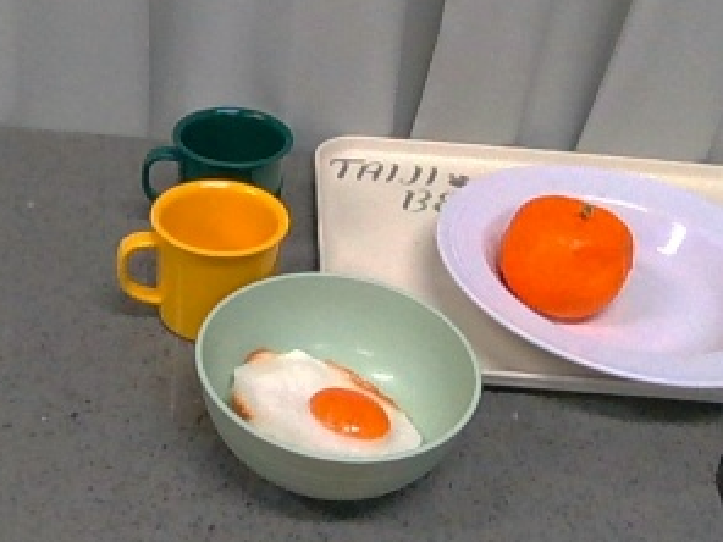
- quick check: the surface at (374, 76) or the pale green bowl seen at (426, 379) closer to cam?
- The pale green bowl seen at (426, 379) is in front.
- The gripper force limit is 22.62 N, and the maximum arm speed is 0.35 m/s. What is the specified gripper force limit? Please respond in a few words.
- 22.62 N
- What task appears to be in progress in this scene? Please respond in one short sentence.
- The task appears to involve arranging or moving food items and tableware on a table.
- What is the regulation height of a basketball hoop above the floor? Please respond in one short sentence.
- A regulation basketball hoop stands 10 feet, or about 3.05 metres, above the floor.
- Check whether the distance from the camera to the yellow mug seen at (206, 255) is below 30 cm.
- No.
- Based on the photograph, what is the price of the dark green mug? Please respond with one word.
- Unknown
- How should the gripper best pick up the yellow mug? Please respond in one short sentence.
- It should grasp the handle or rim gently and keep the mug upright while lifting.
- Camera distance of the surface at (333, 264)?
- 63.2 cm, roughly.
